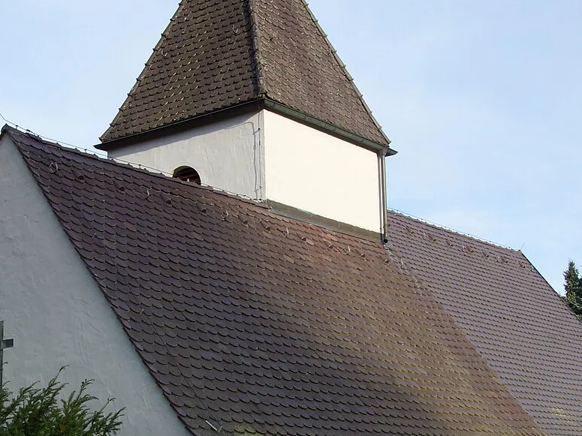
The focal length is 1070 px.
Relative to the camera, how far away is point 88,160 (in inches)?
584

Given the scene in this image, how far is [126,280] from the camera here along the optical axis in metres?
13.2

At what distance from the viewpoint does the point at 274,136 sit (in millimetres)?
18448

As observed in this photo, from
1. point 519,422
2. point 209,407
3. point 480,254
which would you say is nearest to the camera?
point 209,407

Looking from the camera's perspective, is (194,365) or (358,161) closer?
(194,365)

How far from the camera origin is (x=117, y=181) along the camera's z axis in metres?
14.9

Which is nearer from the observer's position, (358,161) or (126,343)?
(126,343)

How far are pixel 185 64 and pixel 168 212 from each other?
5.31 metres

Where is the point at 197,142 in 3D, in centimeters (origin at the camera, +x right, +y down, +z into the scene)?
(-166, -134, 1899)

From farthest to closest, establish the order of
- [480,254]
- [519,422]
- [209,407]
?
1. [480,254]
2. [519,422]
3. [209,407]

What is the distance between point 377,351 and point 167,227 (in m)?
3.77

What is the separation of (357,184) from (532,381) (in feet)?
18.2

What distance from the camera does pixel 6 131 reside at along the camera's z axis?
14.0 meters

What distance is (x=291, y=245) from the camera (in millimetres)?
17261

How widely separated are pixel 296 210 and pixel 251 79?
239 centimetres

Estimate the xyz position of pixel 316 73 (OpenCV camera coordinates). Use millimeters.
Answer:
(452, -2660, 20103)

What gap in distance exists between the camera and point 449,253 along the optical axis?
2460 centimetres

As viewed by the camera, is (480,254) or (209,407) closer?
(209,407)

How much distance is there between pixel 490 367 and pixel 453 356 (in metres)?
2.07

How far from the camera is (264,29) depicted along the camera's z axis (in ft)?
64.3

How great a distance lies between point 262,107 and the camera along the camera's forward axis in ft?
59.7

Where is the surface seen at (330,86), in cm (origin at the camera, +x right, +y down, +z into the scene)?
(72, -244, 2028)

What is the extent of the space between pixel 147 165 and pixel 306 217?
3.12 meters
